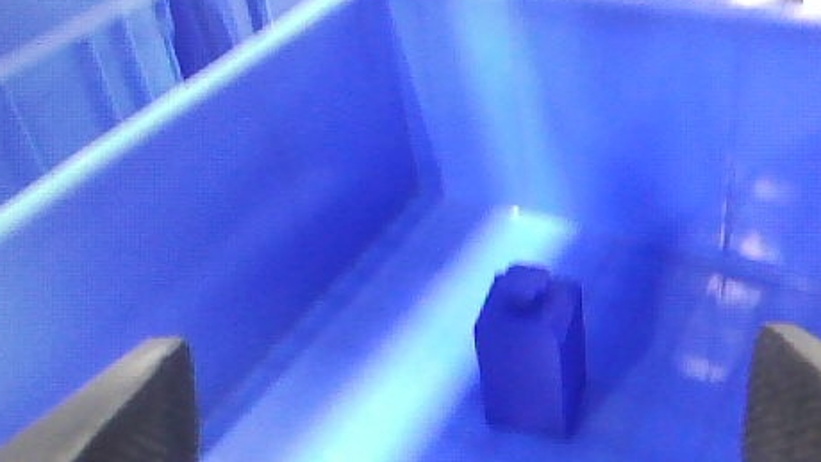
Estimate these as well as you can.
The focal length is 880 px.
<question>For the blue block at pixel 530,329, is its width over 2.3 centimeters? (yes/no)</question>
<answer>yes</answer>
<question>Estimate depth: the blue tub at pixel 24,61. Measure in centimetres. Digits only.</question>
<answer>53.1</answer>
